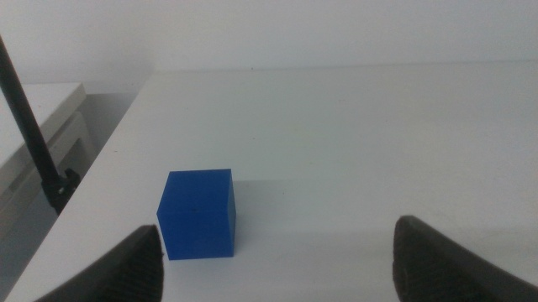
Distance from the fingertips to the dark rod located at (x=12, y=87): 14.9 in.
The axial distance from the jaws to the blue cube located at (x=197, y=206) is 5.5 in.
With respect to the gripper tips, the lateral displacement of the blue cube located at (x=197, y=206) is 2.2 in left.
